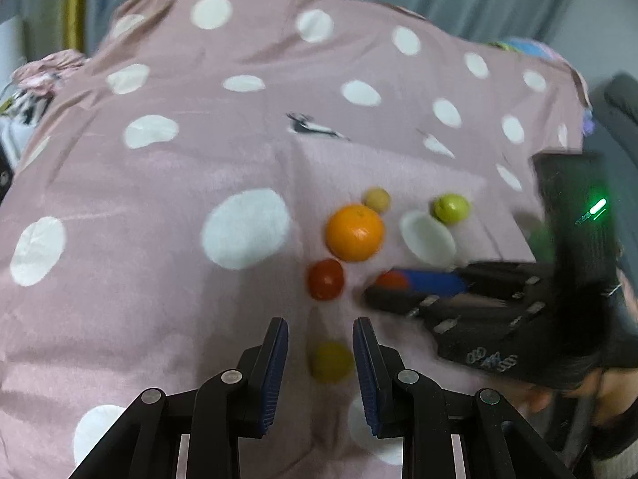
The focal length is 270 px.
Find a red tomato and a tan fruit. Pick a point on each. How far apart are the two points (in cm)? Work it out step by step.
Red tomato: pixel (325, 279), depth: about 18.3 cm
Tan fruit: pixel (376, 200), depth: about 25.5 cm
Offset across the image: about 8.3 cm
Depth offset = 25.5 - 18.3 = 7.2 cm
Total distance = sqrt(offset across the image^2 + depth offset^2) = sqrt(8.3^2 + 7.2^2) = 11.0 cm
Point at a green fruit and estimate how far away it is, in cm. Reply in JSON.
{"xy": [451, 208], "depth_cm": 27.2}
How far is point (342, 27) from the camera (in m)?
0.389
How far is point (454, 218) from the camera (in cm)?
27.7
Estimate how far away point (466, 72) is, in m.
0.472
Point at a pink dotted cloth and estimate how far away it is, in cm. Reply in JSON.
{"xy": [244, 154], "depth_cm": 25.4}
